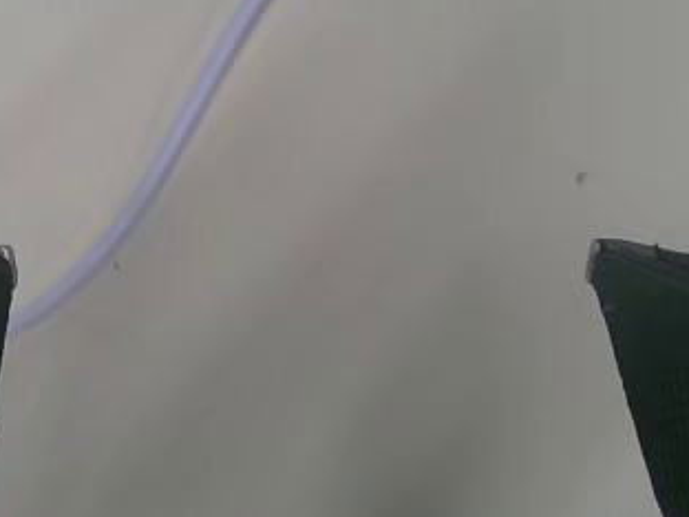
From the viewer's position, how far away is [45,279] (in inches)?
6.84

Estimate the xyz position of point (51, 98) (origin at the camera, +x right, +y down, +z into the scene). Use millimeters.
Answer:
(-65, -36, 187)

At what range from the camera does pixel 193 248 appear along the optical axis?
0.179 meters

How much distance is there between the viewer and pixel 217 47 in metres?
0.193

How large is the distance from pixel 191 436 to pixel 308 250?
0.146 feet

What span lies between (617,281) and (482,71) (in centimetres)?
10.6

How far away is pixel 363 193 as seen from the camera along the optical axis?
18.6 centimetres

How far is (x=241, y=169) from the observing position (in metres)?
0.186

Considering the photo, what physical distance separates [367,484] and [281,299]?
3.9 centimetres

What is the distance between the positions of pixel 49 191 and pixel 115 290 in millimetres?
27

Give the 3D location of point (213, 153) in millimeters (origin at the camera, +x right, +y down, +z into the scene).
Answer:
(-29, -23, 186)

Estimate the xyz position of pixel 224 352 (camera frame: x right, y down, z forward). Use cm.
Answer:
(-2.4, 1.8, 17.1)

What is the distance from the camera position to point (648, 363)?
0.097 metres

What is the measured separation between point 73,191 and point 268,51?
0.054 metres

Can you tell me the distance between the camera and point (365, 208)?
184mm

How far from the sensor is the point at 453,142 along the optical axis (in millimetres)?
192

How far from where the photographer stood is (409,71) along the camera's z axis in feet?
0.649
